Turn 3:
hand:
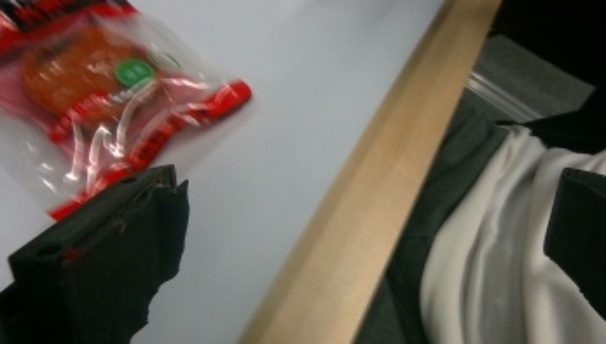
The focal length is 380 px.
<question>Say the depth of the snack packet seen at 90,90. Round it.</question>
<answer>0.18m</answer>
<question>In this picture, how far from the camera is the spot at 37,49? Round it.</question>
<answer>0.19m</answer>
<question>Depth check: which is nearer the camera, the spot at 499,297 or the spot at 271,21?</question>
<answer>the spot at 499,297</answer>
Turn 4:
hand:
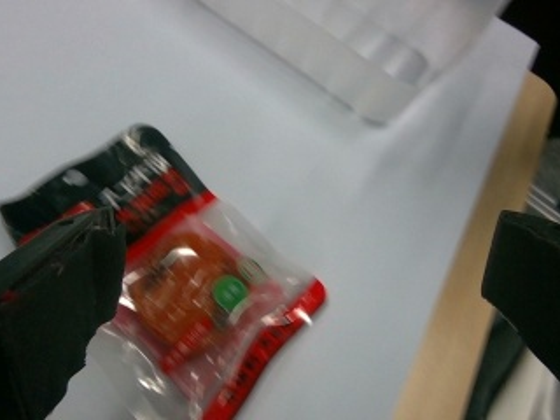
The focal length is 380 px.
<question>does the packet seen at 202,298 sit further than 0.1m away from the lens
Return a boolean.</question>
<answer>true</answer>
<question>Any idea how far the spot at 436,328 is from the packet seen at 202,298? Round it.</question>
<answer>0.17m</answer>
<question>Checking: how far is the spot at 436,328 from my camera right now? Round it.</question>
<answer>0.26m</answer>
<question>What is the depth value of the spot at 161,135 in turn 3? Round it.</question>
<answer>0.19m</answer>
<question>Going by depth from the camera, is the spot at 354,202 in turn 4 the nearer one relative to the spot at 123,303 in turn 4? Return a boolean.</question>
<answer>false</answer>
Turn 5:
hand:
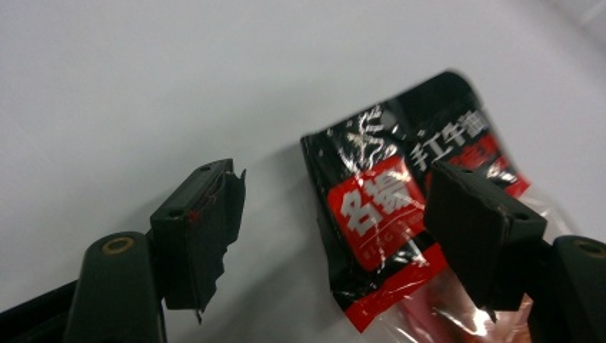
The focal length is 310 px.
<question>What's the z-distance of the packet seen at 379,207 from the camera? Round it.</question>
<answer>0.12m</answer>
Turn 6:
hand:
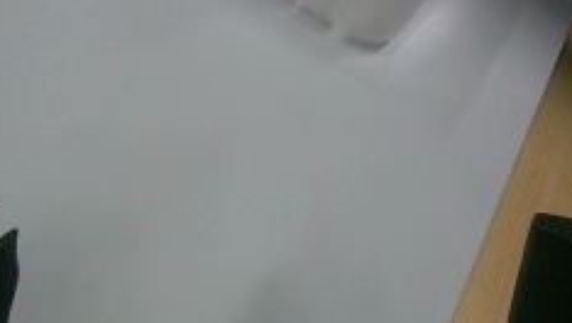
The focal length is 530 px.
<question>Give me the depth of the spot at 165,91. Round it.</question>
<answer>0.23m</answer>
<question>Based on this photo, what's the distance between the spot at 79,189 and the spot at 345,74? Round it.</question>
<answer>0.16m</answer>
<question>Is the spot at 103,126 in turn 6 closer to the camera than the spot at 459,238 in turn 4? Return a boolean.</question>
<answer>true</answer>
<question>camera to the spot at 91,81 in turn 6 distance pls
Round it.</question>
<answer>0.22m</answer>
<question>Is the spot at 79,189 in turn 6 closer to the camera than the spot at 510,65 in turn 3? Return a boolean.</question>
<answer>true</answer>
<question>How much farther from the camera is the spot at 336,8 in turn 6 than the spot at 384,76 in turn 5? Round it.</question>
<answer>0.14m</answer>
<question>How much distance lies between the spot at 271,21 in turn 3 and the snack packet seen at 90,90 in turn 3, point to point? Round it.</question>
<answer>0.13m</answer>
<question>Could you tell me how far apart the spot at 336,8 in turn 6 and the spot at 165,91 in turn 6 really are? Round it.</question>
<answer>0.12m</answer>
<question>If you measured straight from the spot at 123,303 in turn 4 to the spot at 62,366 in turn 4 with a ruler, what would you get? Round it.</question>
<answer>0.12m</answer>
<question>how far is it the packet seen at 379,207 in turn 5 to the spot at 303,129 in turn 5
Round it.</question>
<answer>0.05m</answer>
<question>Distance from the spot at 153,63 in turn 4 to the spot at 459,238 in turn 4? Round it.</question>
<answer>0.26m</answer>
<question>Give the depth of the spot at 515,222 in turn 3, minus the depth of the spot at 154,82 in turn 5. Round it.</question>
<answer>0.11m</answer>
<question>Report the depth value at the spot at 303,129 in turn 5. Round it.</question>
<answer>0.14m</answer>
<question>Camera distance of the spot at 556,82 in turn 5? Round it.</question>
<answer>0.19m</answer>
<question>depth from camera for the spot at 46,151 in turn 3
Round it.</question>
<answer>0.18m</answer>
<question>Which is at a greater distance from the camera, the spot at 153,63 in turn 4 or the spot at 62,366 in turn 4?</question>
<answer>the spot at 153,63 in turn 4</answer>
